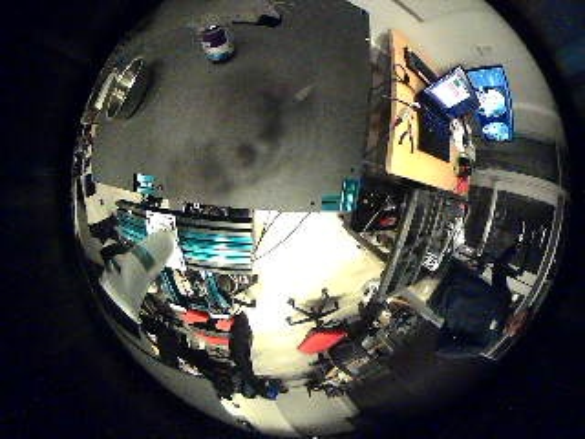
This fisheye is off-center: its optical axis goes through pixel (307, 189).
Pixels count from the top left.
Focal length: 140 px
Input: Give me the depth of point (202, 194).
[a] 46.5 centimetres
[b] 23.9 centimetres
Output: [b] 23.9 centimetres
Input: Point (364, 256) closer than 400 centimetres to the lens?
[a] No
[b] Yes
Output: [b] Yes
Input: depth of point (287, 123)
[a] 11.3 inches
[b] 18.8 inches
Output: [a] 11.3 inches
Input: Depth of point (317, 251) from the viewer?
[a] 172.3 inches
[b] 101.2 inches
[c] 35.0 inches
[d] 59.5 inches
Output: [d] 59.5 inches
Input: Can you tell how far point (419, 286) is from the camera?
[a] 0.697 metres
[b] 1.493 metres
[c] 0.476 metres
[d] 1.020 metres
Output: [a] 0.697 metres
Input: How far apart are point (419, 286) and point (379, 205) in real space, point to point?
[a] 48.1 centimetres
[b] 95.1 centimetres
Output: [b] 95.1 centimetres
